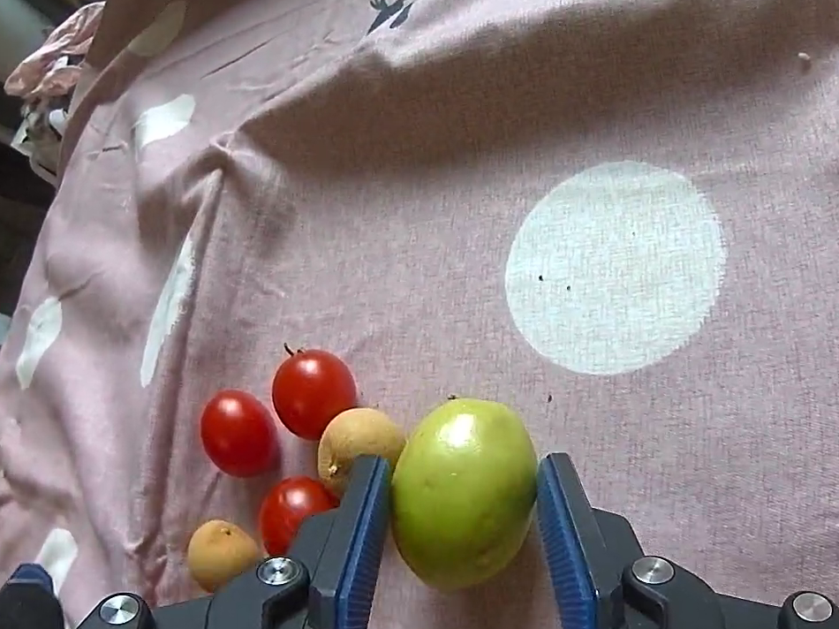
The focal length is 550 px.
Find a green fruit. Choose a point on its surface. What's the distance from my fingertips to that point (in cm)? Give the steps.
Where the fingertips would meet: pixel (470, 480), depth ≈ 12.9 cm
Green fruit: pixel (464, 474), depth ≈ 11.3 cm
Forward = object depth - fingertip depth = 11.3 - 12.9 = -1.6 cm
Right of the fingertips ≈ -0.1 cm
Down from the fingertips ≈ -0.6 cm
Straight-line distance = √(forward² + right² + down²) = √((-1.6)² + (-0.1)² + (-0.6)²) = 1.7 cm
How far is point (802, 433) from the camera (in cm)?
11.1
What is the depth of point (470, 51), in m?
0.17
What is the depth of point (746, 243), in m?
0.14
